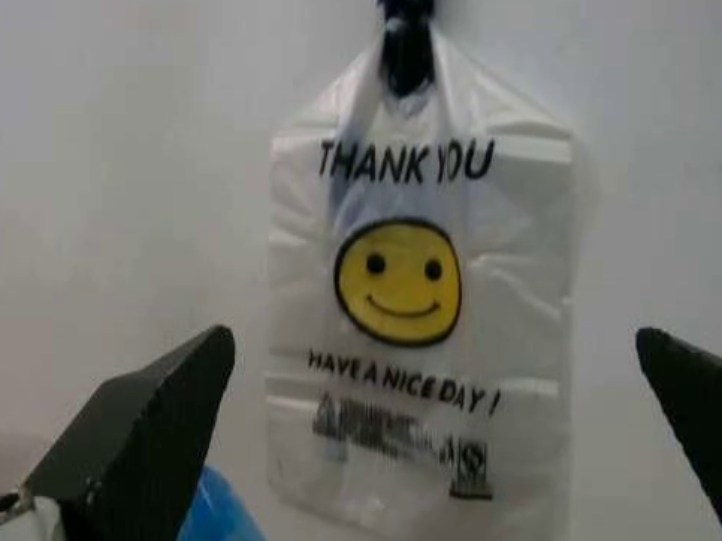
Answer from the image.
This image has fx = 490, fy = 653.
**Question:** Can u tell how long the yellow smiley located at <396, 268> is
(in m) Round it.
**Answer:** 0.12 metres

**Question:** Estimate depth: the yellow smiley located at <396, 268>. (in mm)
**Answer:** 444 millimetres

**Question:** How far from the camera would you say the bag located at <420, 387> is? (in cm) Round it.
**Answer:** 44 centimetres

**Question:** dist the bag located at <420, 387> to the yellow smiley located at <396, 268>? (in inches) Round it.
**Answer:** 3 inches

